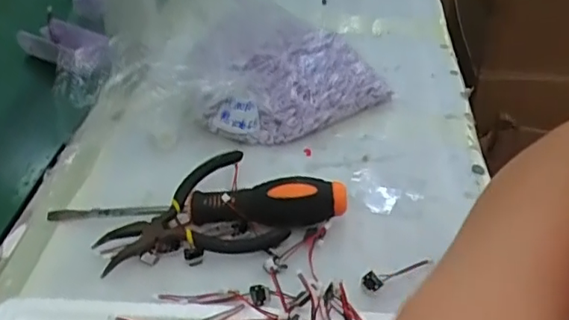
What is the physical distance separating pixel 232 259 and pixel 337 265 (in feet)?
0.22

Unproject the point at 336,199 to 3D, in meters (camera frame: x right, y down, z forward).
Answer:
(0.034, 0.026, 0.387)

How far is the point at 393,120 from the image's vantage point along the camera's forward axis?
1.673 ft

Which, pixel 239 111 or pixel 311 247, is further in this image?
pixel 239 111

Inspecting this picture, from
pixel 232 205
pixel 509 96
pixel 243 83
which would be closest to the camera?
pixel 232 205

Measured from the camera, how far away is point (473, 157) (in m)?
0.46

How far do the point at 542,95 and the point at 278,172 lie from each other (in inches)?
32.01

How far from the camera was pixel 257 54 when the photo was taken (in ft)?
1.60

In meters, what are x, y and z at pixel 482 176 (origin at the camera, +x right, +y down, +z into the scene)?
(0.149, 0.013, 0.441)

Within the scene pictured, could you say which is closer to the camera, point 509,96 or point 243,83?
point 243,83

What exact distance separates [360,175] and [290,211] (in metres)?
0.09

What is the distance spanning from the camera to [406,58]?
0.58 meters

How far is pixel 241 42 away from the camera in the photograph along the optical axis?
1.586 ft

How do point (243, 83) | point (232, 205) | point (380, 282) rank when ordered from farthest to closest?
point (243, 83) → point (232, 205) → point (380, 282)

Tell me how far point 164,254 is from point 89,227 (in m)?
0.06

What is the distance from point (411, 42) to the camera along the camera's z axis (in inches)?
24.75

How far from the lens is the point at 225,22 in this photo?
18.61 inches

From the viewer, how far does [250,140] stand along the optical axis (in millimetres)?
470

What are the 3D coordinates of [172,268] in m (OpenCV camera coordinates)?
(-0.071, 0.069, 0.371)

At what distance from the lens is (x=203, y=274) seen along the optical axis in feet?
1.21

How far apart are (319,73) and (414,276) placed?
0.18 m

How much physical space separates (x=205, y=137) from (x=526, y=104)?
796mm

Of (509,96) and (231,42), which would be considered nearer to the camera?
(231,42)
